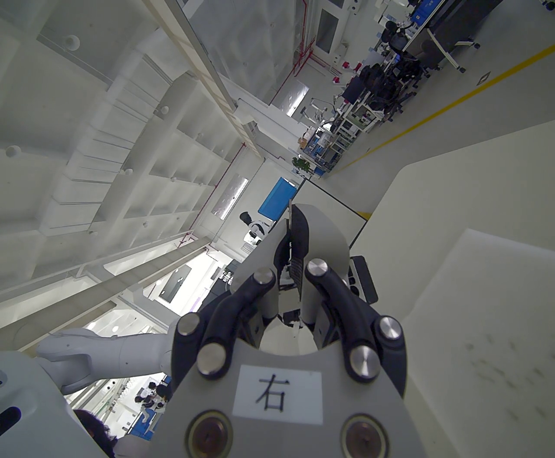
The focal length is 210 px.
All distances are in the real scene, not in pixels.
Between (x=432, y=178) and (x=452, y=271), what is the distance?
0.240m

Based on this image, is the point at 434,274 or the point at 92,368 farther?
the point at 92,368

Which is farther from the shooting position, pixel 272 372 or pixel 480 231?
pixel 480 231

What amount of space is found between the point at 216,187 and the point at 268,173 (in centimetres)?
160.5

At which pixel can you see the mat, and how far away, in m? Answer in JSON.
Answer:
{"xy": [485, 329], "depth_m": 0.189}

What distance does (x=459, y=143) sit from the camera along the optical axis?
167.4 cm

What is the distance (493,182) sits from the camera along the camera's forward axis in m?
0.282

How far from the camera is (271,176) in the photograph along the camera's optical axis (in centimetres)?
609.8

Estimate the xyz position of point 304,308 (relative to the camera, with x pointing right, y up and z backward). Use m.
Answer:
(0.012, -0.042, -0.093)

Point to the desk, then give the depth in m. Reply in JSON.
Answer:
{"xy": [451, 191], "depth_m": 0.357}

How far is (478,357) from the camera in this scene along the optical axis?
0.592 feet

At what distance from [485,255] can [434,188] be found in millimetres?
205

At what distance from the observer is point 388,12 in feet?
10.774

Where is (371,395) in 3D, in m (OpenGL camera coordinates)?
(0.023, -0.046, -0.050)

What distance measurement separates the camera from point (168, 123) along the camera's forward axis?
3.418 m

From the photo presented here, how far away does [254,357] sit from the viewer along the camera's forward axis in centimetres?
5.9

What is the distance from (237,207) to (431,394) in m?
6.053

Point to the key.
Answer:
(288, 217)

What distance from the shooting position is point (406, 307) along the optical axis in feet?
0.989

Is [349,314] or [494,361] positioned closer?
[349,314]
